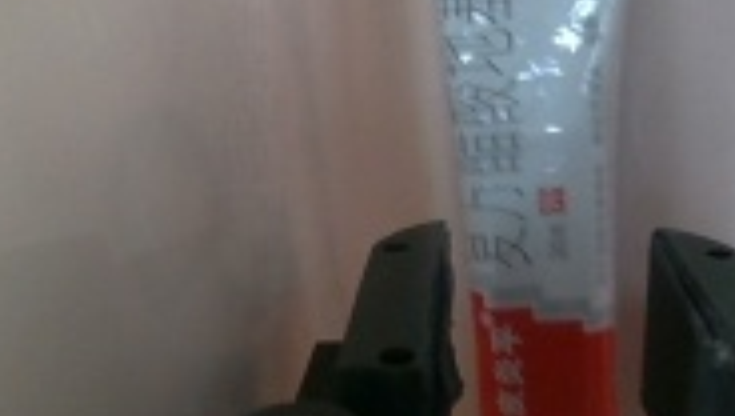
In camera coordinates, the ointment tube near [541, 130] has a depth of 3.4 in.
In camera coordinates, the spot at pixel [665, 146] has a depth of 5.0 in.
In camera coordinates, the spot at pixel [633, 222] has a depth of 5.1 in.
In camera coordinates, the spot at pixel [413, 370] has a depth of 3.0 in.
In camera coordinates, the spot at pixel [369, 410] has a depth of 3.0 in.
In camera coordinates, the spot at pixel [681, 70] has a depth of 4.8 in.
